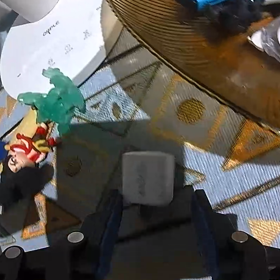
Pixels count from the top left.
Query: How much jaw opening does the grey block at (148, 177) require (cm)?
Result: 3.0 centimeters
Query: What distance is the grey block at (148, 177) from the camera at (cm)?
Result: 11.7 centimeters
